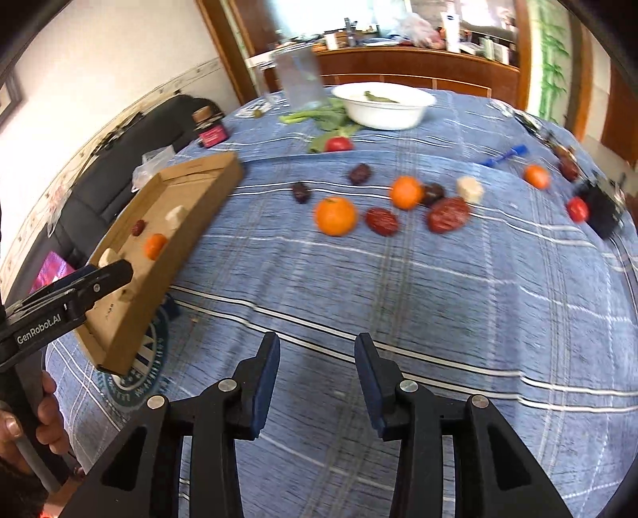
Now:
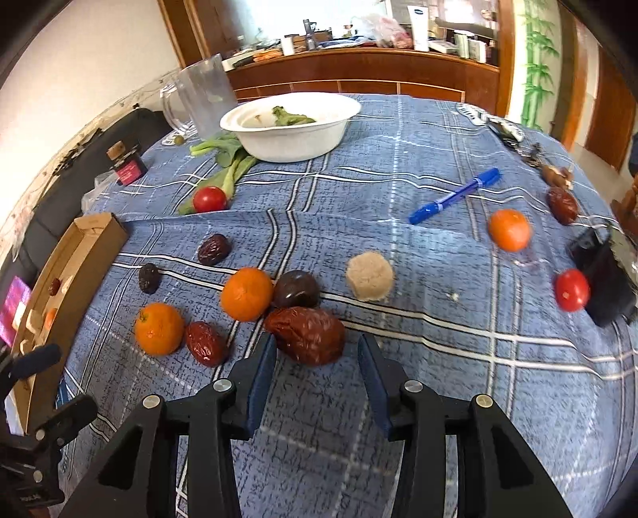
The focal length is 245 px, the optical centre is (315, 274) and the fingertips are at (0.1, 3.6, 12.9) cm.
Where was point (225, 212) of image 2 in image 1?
[362, 151]
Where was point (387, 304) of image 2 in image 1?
[480, 204]
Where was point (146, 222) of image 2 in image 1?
[270, 161]
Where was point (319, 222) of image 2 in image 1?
[431, 161]
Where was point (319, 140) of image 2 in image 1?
[412, 116]
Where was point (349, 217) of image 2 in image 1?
[449, 159]
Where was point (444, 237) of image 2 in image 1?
[502, 174]
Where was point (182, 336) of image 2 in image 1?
[356, 221]
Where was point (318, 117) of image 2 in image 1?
[400, 101]
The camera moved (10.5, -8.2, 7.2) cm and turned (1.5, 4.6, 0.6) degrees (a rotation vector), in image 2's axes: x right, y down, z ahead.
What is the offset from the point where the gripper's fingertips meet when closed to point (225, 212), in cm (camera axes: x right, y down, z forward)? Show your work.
Same point in image 1: (362, 151)
Lens distortion: too large to triangulate
Depth by eye ~ 18.6 cm
Right of the camera ~ -7.3 cm
Down from the camera ~ -5.1 cm
Offset = (right, down, depth) - fingertips = (-7.3, -5.1, 18.6) - (0.1, 3.6, 12.9) = (-7.4, -8.7, 5.7) cm
Would closing now pinch that exact spot? no
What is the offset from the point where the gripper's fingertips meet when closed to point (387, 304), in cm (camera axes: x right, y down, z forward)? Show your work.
Same point in image 1: (480, 204)
Lens distortion: too large to triangulate
Depth by eye ~ 13.7 cm
Right of the camera ~ 4.2 cm
Down from the camera ~ 1.7 cm
Offset = (right, down, depth) - fingertips = (4.2, 1.7, 13.7) - (0.1, 3.6, 12.9) = (4.1, -1.9, 0.8) cm
Would closing now pinch that exact spot? maybe
